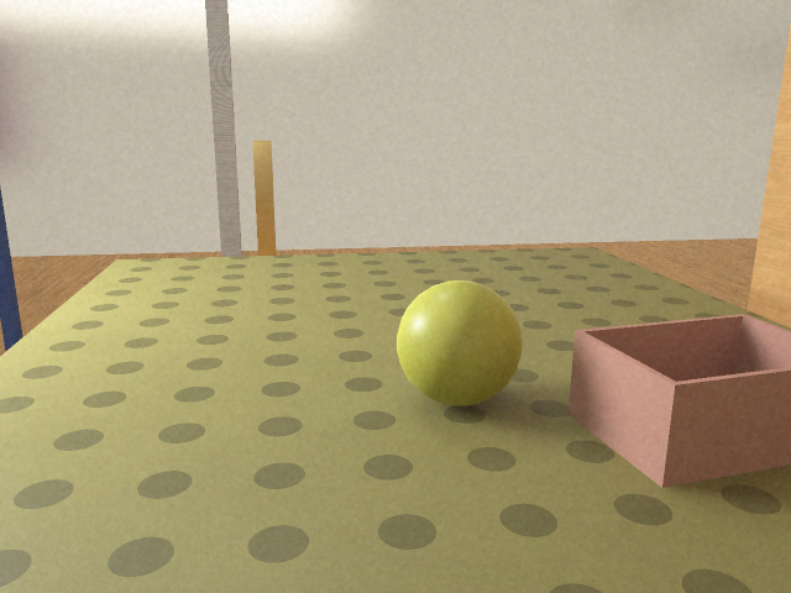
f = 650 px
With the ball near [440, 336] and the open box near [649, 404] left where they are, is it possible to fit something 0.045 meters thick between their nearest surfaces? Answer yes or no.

no

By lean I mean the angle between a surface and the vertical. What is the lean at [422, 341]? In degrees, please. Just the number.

14

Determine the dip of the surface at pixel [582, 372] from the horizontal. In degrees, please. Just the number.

90

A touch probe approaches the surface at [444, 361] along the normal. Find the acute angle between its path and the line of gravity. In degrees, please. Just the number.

89

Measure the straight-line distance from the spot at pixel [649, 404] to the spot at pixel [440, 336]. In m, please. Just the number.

0.099

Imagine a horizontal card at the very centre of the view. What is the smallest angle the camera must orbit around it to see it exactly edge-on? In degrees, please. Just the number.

15

